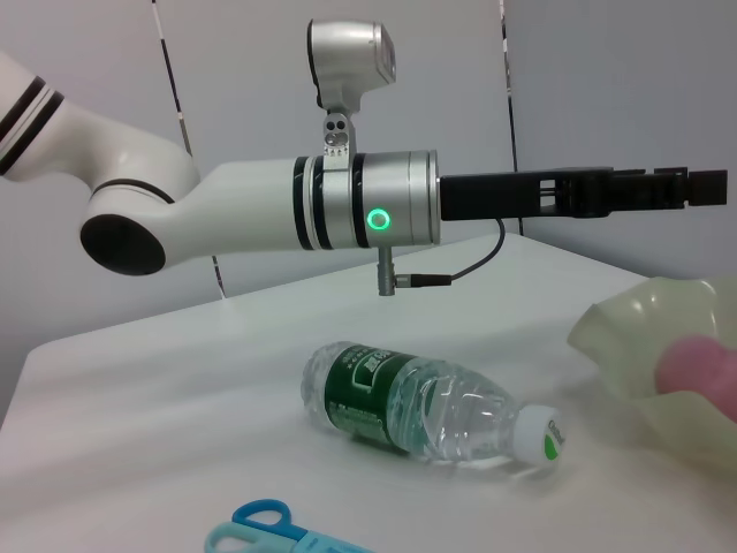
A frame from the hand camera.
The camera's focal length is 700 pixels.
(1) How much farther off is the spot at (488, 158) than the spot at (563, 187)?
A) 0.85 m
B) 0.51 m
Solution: B
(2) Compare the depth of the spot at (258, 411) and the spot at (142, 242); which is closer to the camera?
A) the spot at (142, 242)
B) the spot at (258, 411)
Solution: A
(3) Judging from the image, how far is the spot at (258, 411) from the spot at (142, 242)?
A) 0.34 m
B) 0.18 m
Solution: B
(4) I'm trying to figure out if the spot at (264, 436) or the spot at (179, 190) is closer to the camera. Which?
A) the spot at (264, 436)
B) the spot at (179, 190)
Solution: B
